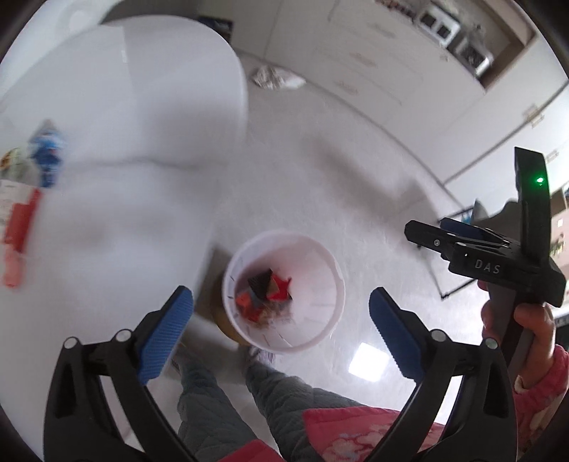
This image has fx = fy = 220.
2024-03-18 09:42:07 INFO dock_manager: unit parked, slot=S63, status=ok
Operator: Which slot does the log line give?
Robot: Slot S63
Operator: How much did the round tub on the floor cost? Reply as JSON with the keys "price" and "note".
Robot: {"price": null, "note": "The photo doesn't show what the tub cost."}
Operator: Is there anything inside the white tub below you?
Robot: Yes, there are a few small items in it, some of them red.
Operator: Where along the depth axis is the spot at pixel x=125, y=124, counting from the camera in metres? No need to be exact.
Robot: Maybe 0.2m.
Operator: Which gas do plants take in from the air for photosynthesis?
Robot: Carbon dioxide
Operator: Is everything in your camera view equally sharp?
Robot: No, the items at the left edge of the view look blurred.
